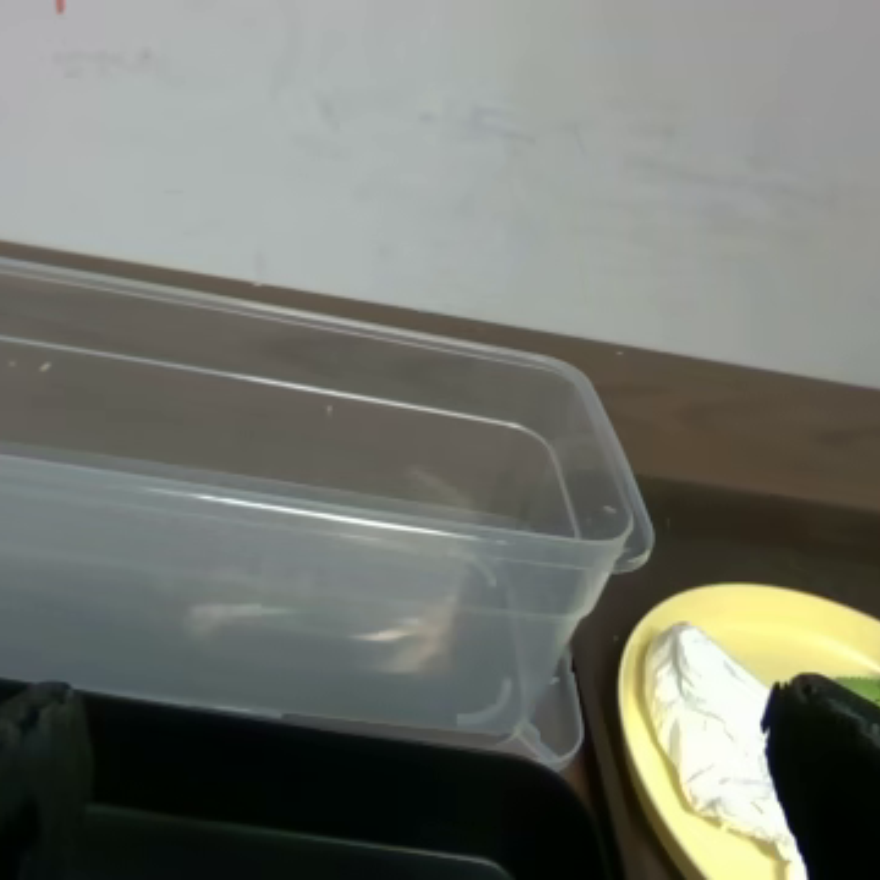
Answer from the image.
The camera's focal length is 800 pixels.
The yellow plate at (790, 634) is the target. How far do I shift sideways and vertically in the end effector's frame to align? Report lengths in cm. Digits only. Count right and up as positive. 17.0, -17.0
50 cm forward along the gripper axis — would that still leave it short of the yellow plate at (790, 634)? no
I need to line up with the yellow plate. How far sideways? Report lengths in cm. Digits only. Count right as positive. 17.0
